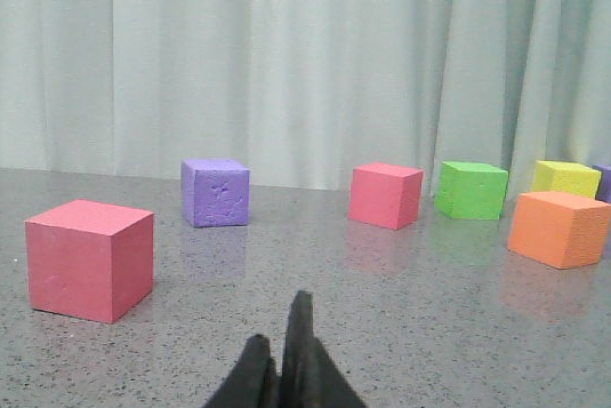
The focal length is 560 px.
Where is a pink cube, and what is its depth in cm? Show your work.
Location: (89, 248)
Edge pixels: (29, 261), (152, 261)
Apparent size = 152 − 29 = 123 px
Physical size ≈ 7.9 cm
Depth = focal length × physical size ÷ apparent size = 560 × 7.9 ÷ 123 = 36.0 cm
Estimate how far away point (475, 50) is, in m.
0.722
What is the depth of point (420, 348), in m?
0.360
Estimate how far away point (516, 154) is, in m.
0.773
